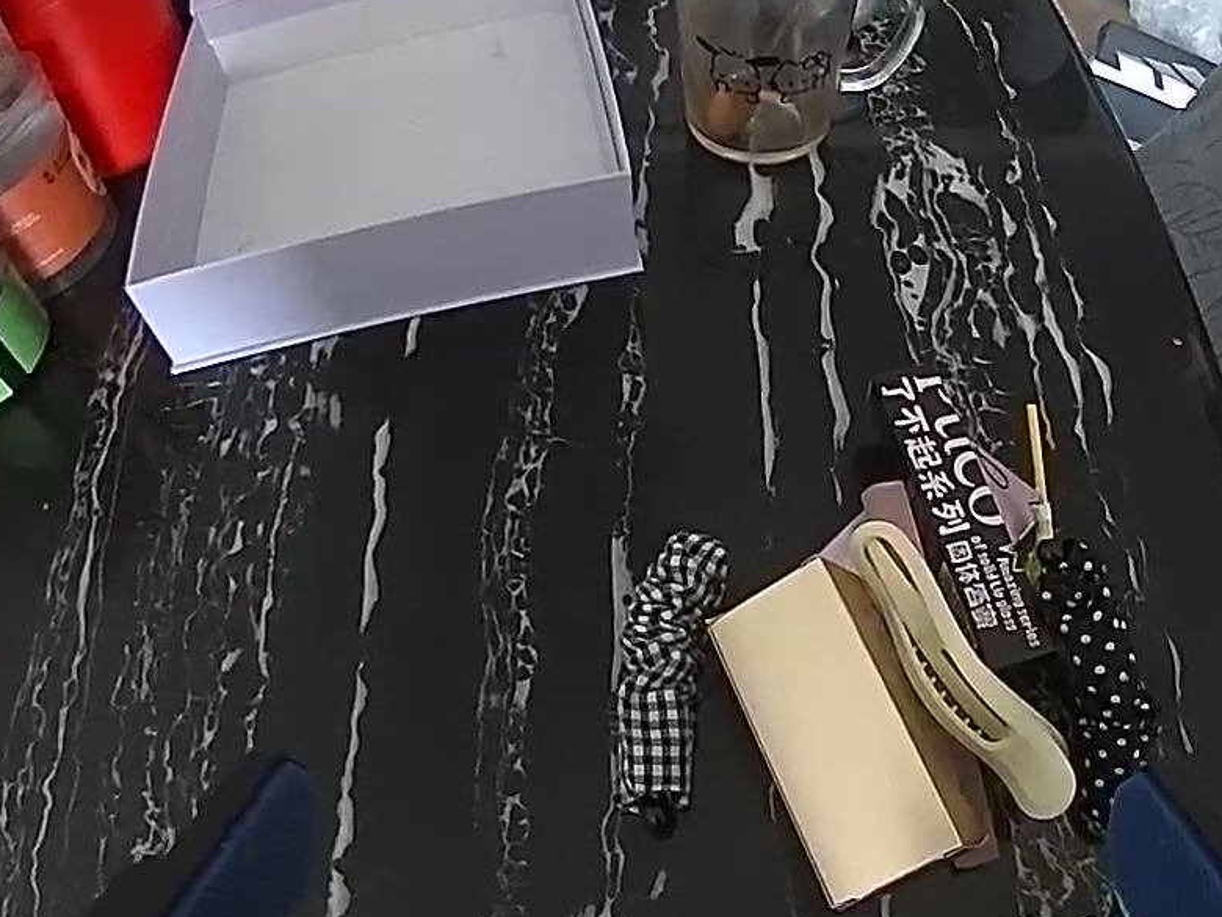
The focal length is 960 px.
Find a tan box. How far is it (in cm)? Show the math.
Location: (879, 789)
Edges: (767, 761), (914, 694)
Apparent size = √((914 − 767)² + (761 − 694)²) = 162 px
Real size ≈ 4.8 cm
Depth = focal length × real size / apparent size = 960 × 4.8 / 162 = 28.4 cm
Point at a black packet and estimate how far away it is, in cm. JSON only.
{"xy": [965, 541], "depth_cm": 31.7}
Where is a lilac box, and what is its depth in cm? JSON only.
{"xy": [392, 130], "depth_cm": 46.6}
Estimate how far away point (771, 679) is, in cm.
29.0
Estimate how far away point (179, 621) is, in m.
0.337
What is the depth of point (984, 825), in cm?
28.5
